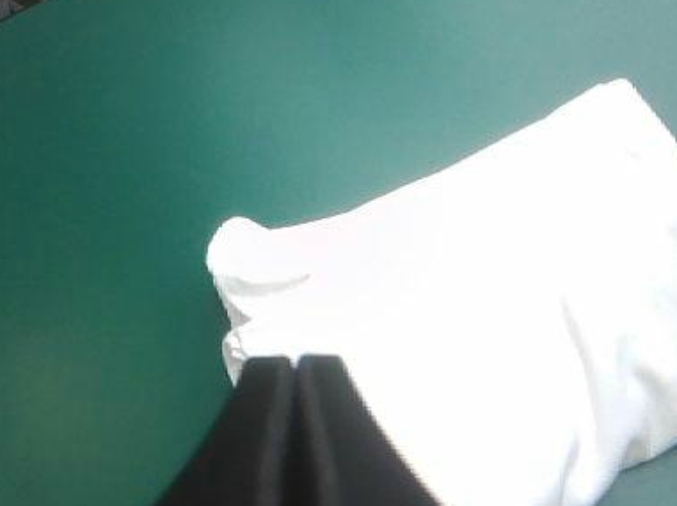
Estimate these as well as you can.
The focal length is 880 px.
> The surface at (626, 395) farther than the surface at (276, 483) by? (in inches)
14 inches.
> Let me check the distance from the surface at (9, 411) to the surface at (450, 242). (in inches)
11 inches.
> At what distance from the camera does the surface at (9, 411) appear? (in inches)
20 inches.
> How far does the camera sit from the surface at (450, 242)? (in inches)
19 inches.
